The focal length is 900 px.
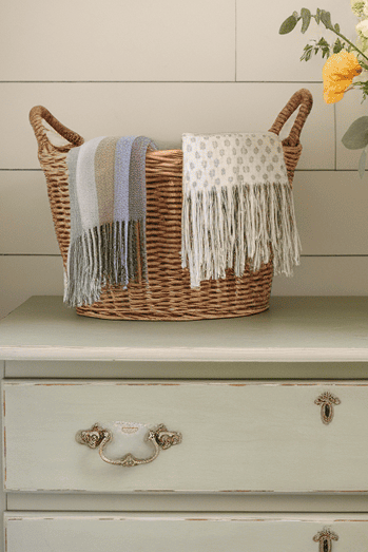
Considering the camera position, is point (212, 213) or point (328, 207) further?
point (328, 207)

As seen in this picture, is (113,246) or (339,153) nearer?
(113,246)

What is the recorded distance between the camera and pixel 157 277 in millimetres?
1473

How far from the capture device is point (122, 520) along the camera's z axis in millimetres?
1376

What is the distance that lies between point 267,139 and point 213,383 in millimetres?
393

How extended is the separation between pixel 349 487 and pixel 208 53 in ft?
2.82

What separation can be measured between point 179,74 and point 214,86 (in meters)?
0.07

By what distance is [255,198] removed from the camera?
4.63 feet

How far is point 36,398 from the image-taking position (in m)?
1.37

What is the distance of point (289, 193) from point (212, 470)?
45 cm

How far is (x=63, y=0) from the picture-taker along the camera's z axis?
68.6 inches

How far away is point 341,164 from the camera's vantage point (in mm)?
1724

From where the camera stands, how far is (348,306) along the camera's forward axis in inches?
64.3

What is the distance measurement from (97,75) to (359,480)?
36.0 inches

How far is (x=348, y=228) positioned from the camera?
175 centimetres

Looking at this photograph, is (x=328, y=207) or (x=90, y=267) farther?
(x=328, y=207)

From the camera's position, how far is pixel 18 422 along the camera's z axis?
138cm

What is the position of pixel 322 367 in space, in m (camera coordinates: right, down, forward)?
(0.20, 0.13, 1.33)

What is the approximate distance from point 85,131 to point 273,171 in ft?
1.63

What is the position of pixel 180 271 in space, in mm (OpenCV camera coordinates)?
(-4, -8, 1470)

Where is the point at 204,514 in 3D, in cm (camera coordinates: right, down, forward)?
(3, 35, 137)
